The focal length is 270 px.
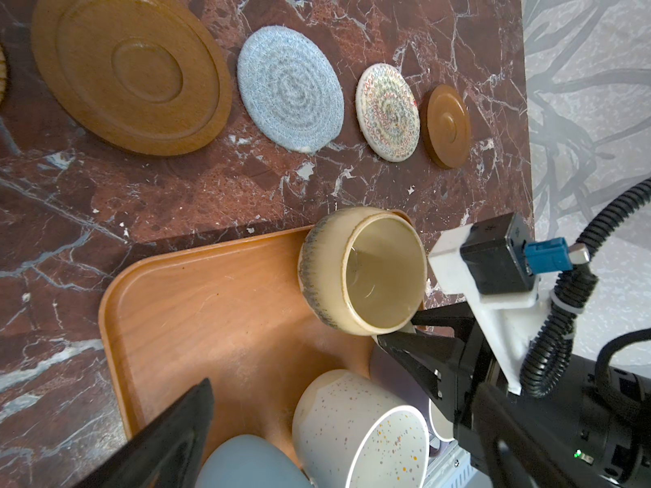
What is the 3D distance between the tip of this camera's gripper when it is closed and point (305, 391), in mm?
183

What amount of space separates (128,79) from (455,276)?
0.791ft

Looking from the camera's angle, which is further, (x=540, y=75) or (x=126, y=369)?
(x=540, y=75)

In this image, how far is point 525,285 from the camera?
128 mm

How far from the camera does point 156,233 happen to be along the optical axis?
20.8 centimetres

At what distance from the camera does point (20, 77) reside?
172 millimetres

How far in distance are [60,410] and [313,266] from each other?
0.176 meters

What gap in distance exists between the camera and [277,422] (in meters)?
0.254

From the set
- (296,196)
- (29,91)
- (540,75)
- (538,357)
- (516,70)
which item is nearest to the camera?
(538,357)

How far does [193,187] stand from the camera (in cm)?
22.0

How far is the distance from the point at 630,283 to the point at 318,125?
69.6 cm

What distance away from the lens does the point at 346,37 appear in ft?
0.981

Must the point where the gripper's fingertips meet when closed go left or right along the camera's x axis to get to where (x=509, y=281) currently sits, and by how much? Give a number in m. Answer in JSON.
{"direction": "right", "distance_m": 0.086}

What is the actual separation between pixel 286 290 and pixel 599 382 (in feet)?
0.725

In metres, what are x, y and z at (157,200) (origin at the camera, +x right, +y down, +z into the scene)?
(-0.122, -0.030, 0.208)

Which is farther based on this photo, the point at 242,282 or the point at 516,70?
the point at 516,70

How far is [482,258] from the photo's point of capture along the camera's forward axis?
0.434ft

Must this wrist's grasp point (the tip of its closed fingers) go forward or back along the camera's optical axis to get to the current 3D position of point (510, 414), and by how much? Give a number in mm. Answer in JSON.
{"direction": "back", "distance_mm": 21}

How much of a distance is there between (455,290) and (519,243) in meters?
0.040

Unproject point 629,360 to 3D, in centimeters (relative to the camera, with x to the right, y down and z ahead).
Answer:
(63.8, 22.8, 53.4)

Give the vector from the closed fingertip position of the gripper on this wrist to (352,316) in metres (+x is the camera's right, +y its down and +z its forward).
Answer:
(0.014, -0.003, 0.098)

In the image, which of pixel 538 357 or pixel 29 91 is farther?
pixel 29 91

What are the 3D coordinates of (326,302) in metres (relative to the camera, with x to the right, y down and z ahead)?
(0.002, 0.039, 0.199)

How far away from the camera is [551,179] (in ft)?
1.966

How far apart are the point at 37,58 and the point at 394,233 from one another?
0.825ft

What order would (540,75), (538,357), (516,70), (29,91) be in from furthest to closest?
(540,75)
(516,70)
(29,91)
(538,357)

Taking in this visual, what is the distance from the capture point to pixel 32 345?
175 mm
